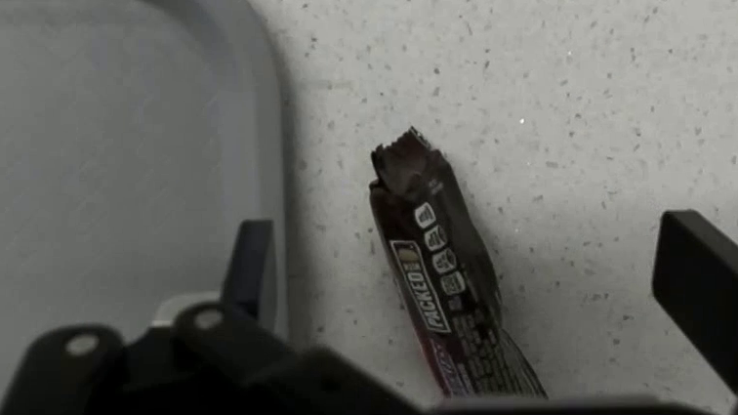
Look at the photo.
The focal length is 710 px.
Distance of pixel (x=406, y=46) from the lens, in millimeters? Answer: approximately 250 millimeters
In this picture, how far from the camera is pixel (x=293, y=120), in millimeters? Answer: approximately 248 millimeters
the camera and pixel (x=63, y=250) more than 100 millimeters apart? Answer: yes
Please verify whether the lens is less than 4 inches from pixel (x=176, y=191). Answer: no
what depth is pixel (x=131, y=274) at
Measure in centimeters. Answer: approximately 24.7 centimeters
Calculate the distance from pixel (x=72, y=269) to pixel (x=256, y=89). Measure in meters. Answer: approximately 0.090 meters
